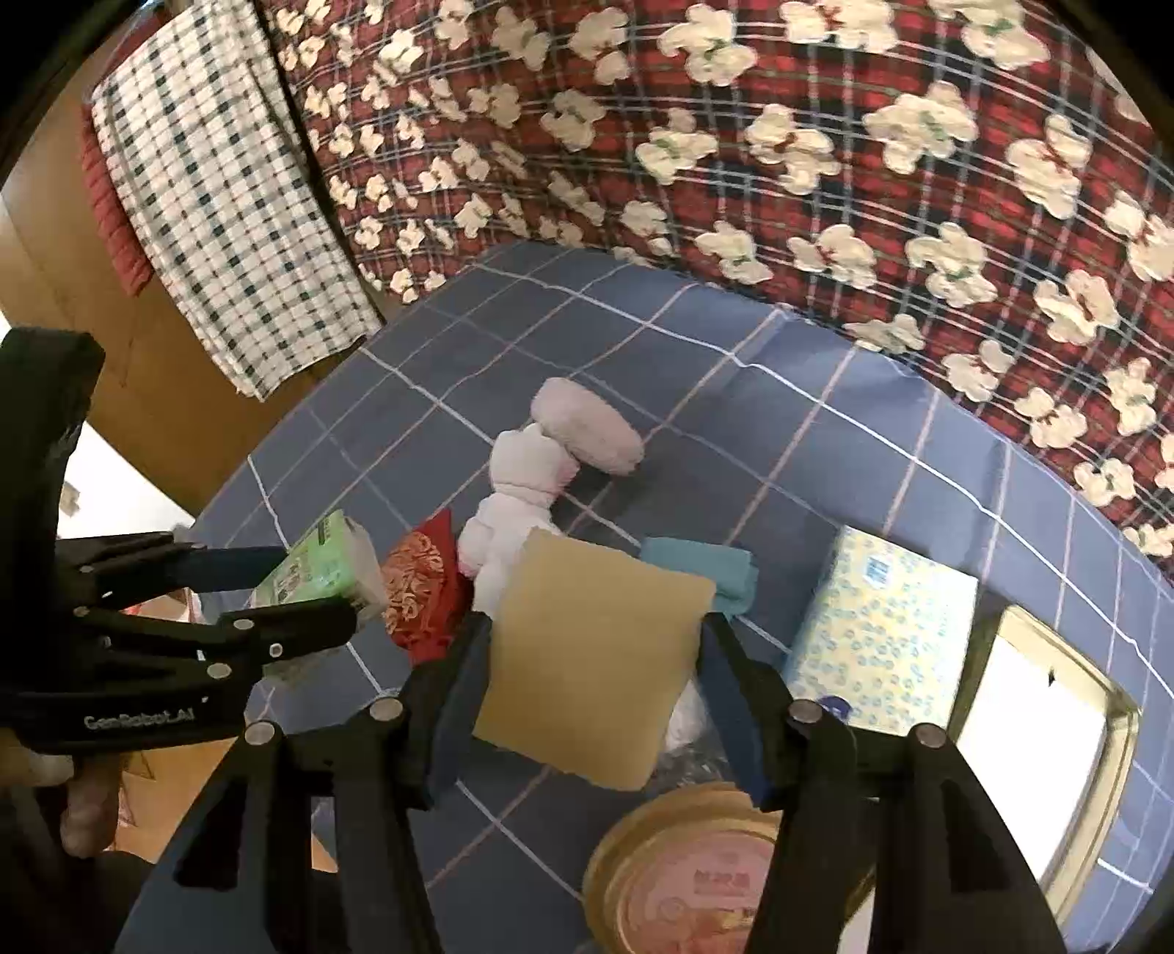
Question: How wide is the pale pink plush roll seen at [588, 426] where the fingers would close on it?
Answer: Maybe 3.9 centimetres.

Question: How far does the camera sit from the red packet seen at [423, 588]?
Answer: I'd say 24.0 centimetres.

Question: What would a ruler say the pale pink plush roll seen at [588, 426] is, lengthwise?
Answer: My estimate is 7.9 centimetres.

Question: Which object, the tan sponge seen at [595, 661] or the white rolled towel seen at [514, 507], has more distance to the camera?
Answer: The white rolled towel is farther.

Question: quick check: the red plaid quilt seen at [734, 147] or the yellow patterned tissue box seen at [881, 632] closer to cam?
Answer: The yellow patterned tissue box is closest.

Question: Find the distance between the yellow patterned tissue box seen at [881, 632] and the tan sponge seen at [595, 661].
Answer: It comes to 15.5 centimetres.

